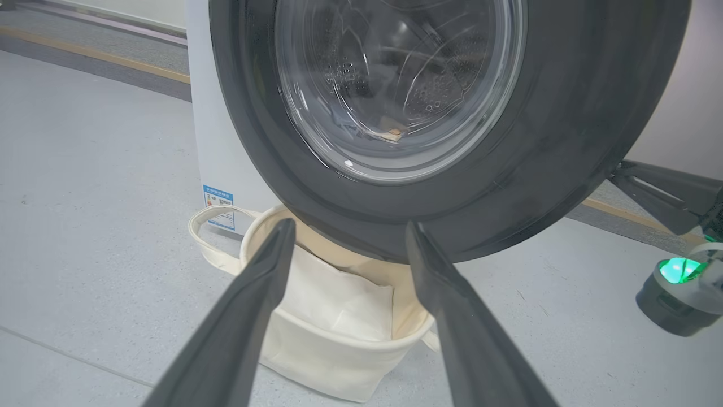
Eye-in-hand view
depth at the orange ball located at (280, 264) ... Can't see any orange ball
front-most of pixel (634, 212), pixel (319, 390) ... Pixel (319, 390)
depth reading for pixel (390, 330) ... 0.483 meters
